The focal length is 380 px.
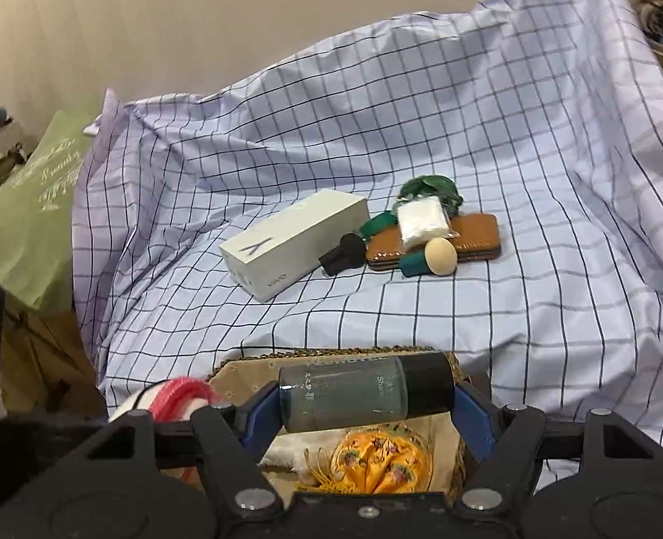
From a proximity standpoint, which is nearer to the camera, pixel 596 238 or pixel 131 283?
pixel 596 238

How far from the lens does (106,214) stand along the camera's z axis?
0.550 meters

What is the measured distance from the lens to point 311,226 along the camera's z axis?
0.459 meters

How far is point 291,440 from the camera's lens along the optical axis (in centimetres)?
30.5

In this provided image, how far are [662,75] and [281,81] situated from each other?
0.563m

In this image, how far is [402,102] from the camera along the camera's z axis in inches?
22.93

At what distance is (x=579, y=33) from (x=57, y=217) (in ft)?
2.834

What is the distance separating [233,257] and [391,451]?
287 millimetres

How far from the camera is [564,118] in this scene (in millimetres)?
483

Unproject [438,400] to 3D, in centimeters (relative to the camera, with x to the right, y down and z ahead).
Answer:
(3.4, 4.2, 11.7)

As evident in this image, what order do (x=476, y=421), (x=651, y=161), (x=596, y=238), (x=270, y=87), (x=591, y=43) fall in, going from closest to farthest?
(x=476, y=421) → (x=651, y=161) → (x=596, y=238) → (x=591, y=43) → (x=270, y=87)

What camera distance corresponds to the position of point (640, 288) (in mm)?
259

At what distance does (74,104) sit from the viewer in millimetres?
712

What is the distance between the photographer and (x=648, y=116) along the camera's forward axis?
0.236 m

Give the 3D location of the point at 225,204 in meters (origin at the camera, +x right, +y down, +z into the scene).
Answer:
(-0.199, -0.121, 0.702)

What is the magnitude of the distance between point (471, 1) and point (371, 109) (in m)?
0.266

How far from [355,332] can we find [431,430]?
0.112 m

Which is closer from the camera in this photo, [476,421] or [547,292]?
[476,421]

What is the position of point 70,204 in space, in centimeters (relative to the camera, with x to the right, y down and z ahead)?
(-42.2, -10.9, 51.5)

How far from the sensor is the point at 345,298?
0.384 m

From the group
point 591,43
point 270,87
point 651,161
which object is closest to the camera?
point 651,161

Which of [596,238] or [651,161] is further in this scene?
[596,238]

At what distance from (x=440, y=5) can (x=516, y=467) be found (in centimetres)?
68.7
